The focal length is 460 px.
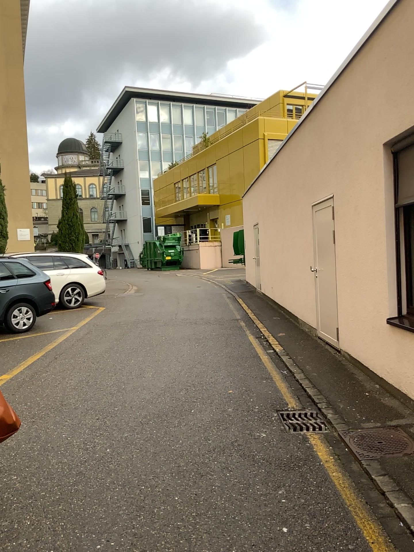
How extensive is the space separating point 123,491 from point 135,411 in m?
1.38

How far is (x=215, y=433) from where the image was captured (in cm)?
384

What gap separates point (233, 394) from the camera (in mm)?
4754

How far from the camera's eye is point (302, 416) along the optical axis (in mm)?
4160

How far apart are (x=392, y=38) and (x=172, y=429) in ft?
12.8

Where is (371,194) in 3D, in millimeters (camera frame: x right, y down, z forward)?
(1673, -770, 4652)

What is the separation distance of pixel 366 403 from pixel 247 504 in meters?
1.99

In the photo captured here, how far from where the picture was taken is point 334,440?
365 cm

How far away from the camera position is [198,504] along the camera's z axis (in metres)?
2.81

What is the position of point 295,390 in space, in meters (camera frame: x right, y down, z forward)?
(0.94, 1.27, 4.84)

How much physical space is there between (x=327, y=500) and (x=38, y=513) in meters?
1.76

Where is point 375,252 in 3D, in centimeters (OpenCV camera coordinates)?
(171, -18, 462)

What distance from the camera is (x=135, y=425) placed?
4023 mm

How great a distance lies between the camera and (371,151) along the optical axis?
4.64 metres

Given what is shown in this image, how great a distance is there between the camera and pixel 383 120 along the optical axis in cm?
435

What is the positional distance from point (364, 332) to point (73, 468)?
10.7 feet

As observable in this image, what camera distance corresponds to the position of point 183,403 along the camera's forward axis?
4.53 meters
